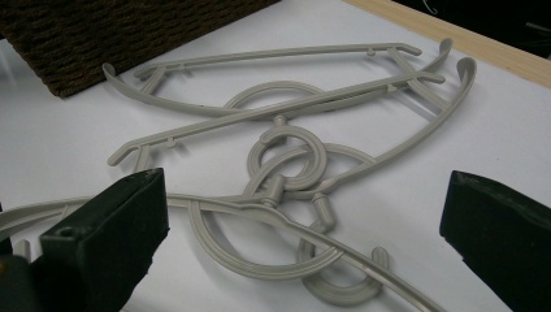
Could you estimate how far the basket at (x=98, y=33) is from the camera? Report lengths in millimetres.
Roughly 319 mm.
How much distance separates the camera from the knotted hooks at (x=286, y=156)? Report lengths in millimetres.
Roughly 267 mm.
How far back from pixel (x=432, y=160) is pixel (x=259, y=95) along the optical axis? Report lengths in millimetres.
Roughly 61 mm.
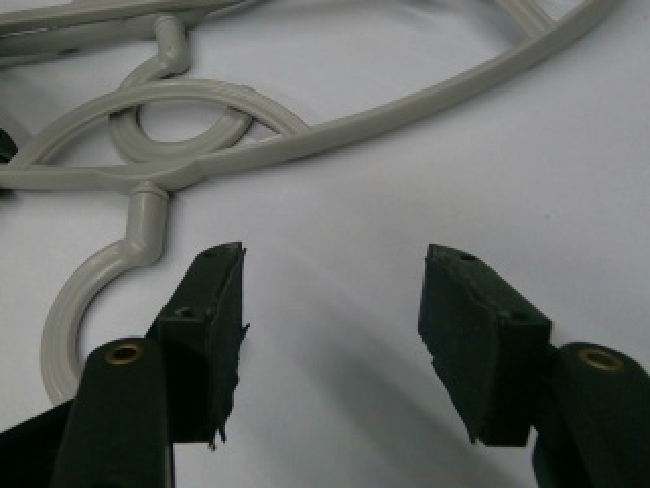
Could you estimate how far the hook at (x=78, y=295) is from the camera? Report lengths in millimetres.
Roughly 147 mm.
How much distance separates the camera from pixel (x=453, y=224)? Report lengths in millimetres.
Roughly 151 mm.
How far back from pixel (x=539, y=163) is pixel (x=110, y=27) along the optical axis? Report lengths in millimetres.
Roughly 42 mm.
